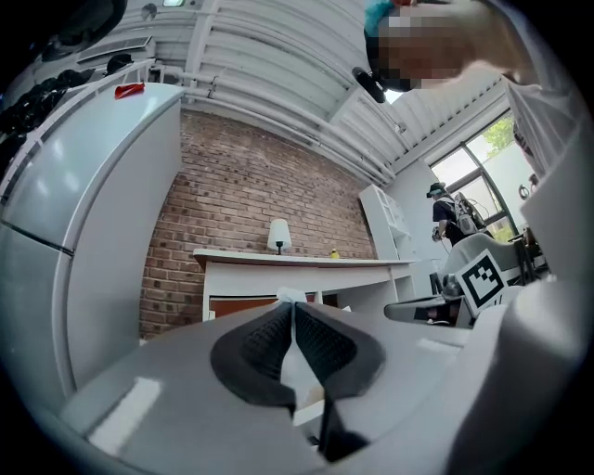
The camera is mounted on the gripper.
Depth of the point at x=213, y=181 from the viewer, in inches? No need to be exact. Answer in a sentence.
The camera sees the point at x=213, y=181 at a depth of 37 in.
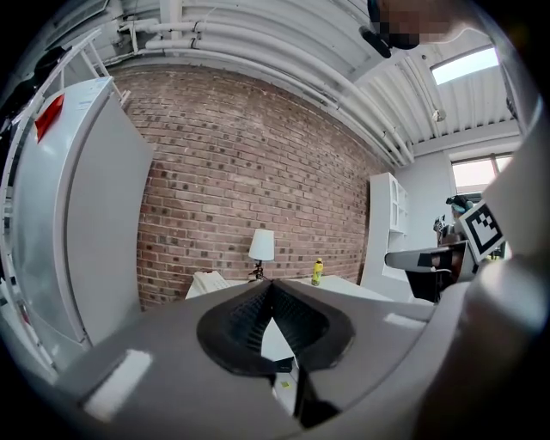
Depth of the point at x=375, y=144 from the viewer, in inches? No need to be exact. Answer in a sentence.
The camera sees the point at x=375, y=144 at a depth of 64 in.
